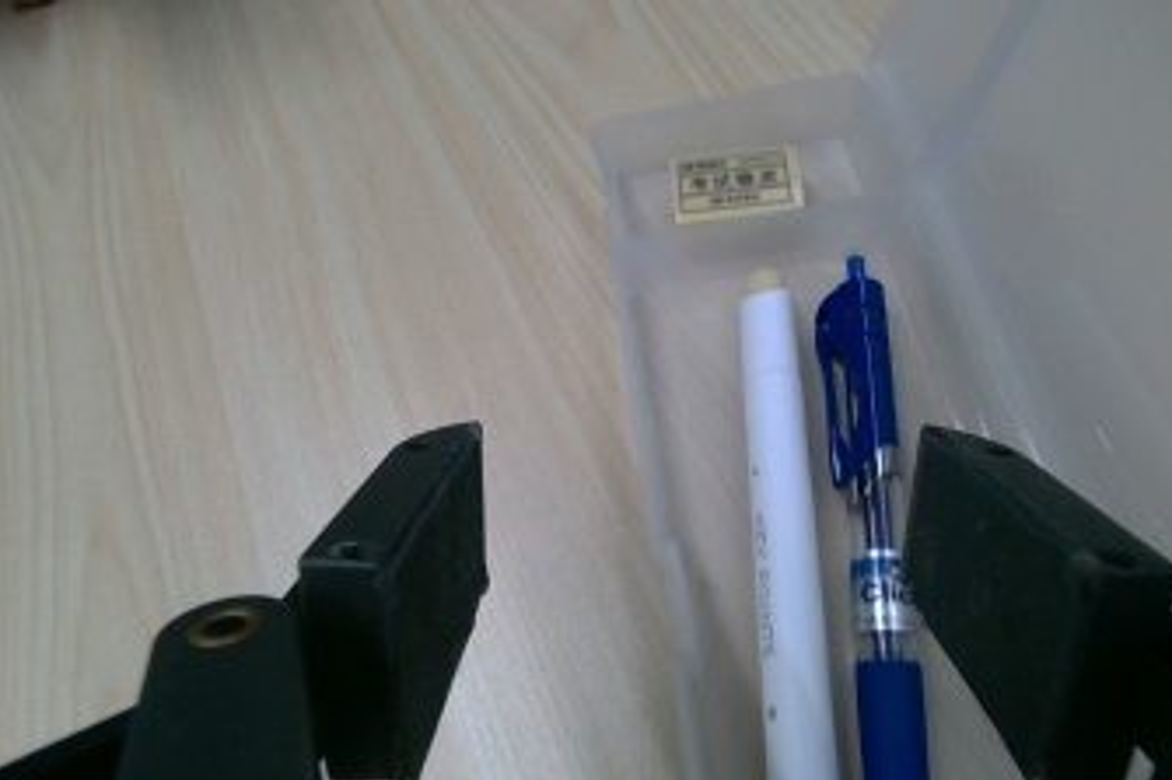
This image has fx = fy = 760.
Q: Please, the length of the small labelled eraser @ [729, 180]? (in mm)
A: ~31 millimetres
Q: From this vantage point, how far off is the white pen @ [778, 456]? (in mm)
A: ~159 millimetres
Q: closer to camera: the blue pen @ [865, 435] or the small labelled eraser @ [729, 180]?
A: the blue pen
